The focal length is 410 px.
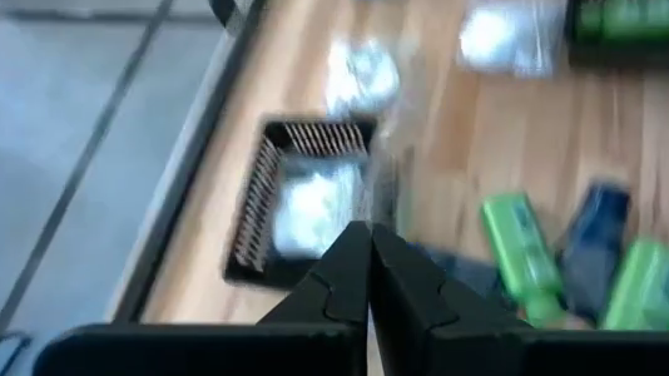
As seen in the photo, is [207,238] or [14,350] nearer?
[207,238]

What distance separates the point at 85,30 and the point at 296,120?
7.957ft

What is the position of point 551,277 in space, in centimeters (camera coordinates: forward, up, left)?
(29.2, -6.4, -15.5)

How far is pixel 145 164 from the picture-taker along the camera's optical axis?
5.489 feet

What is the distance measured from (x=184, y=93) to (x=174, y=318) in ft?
5.133

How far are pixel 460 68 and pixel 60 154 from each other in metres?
2.032

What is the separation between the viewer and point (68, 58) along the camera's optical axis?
2.157m

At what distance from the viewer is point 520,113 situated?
371 millimetres

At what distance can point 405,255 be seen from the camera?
0.084m

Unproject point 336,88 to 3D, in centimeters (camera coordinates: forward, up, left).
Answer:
(41.4, 10.2, -0.2)

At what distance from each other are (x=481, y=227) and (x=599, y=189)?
0.299ft

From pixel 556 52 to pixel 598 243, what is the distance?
0.182 meters

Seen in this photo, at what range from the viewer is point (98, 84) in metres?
1.987

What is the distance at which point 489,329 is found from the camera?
0.184ft

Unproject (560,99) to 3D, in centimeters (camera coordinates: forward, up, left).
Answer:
(36.5, 8.0, -20.4)

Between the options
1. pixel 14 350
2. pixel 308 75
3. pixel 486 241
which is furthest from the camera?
pixel 14 350

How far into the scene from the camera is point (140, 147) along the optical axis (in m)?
1.724

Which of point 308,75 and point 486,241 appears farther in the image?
point 308,75

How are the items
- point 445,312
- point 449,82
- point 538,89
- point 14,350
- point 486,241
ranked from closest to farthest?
point 445,312 → point 486,241 → point 538,89 → point 449,82 → point 14,350

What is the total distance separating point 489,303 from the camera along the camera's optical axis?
65 mm

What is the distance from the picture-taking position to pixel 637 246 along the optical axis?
11.43 inches

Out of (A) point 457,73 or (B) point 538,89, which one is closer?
(B) point 538,89

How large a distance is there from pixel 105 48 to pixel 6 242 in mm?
1060
